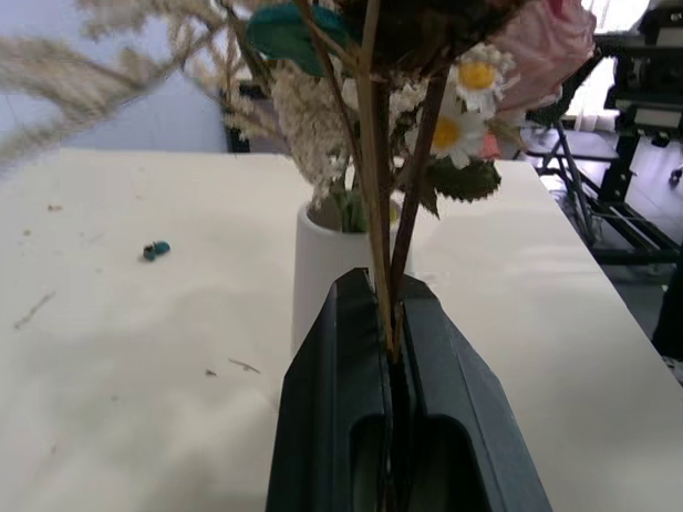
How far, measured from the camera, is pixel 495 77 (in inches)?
5.13

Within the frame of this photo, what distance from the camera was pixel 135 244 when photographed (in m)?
0.453

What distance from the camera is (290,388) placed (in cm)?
6.5

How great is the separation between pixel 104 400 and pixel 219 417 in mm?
80

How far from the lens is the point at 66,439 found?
0.258 metres

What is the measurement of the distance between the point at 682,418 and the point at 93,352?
39.8 cm

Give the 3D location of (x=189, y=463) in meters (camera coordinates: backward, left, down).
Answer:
(-0.243, 0.085, 0.117)

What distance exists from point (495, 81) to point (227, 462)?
0.231 m

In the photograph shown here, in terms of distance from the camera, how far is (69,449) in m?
0.252

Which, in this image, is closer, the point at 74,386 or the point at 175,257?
the point at 74,386

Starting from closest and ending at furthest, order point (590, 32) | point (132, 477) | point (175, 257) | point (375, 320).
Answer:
point (375, 320)
point (590, 32)
point (132, 477)
point (175, 257)

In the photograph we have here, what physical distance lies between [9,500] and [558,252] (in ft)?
1.519

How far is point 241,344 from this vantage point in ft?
1.061

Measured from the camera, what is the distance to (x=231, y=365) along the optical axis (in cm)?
30.7

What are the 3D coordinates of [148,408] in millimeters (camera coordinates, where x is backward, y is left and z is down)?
(-277, 123, 98)

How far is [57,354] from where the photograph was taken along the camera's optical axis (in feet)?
1.042

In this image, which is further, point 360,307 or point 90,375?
point 90,375

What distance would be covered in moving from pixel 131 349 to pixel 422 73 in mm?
319

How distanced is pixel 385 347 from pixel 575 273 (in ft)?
1.296

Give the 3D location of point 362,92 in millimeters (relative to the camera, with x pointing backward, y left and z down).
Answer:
(-75, -4, -28)

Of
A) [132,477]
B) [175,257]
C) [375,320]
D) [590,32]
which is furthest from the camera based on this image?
[175,257]

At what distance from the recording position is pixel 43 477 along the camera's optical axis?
0.237 meters

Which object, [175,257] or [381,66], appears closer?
[381,66]
